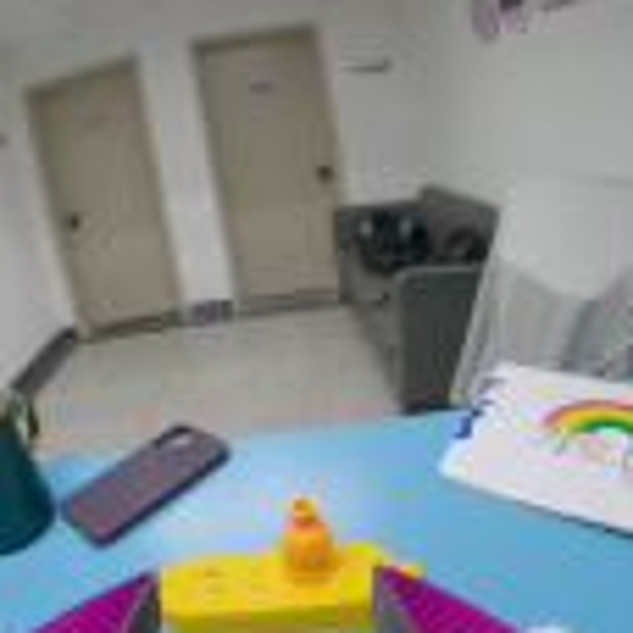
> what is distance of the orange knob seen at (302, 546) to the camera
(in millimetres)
259 millimetres
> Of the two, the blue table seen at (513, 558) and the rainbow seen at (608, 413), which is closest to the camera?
the blue table
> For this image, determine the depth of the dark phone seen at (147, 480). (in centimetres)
40.2 centimetres
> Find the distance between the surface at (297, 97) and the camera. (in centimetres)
331.2 centimetres
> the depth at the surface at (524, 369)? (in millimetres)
545 millimetres
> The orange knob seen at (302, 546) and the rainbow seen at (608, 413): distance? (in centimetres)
35.7 centimetres
